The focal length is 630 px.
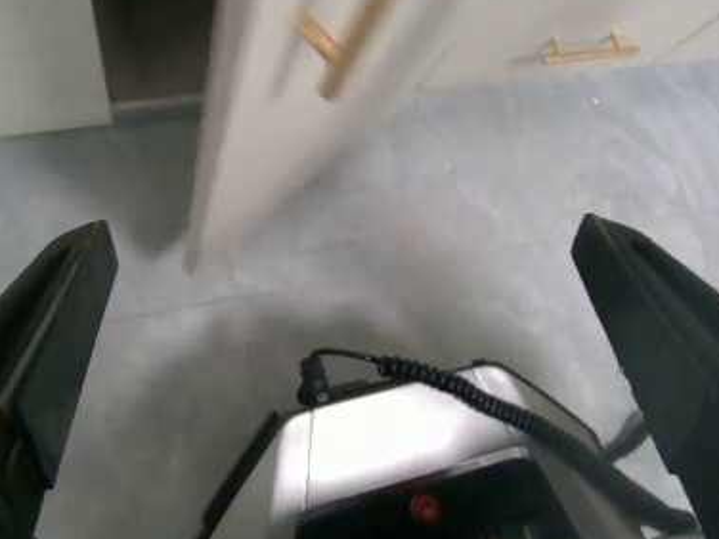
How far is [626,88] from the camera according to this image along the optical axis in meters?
1.054

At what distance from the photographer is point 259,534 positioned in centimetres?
55.3

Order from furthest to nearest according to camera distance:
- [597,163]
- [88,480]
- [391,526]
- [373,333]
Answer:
[597,163] → [373,333] → [88,480] → [391,526]

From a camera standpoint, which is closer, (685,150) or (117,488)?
(117,488)

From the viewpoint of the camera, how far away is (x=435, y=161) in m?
0.912

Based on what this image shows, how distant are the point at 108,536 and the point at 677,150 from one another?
1.028 metres

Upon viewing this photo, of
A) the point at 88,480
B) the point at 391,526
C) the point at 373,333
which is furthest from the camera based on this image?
the point at 373,333

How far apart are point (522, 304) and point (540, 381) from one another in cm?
11.3

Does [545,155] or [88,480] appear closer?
[88,480]

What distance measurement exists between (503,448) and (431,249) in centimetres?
32.9

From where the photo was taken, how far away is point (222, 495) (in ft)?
1.898

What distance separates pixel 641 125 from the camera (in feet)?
3.458

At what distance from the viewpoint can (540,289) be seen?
948mm

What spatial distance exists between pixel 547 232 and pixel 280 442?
56.7 centimetres

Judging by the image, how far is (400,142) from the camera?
0.898 metres

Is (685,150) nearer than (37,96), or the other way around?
(37,96)

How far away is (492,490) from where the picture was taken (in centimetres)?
62.9

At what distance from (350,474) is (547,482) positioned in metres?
0.211

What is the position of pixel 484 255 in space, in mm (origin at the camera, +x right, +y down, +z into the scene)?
(178, -21, 921)

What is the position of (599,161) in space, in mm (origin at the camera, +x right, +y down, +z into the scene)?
(373, -170, 1013)

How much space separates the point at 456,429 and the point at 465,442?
0.054 feet

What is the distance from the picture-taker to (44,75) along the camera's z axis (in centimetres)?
63.8

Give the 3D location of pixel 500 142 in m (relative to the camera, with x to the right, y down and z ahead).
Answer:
(0.208, -0.190, 0.955)
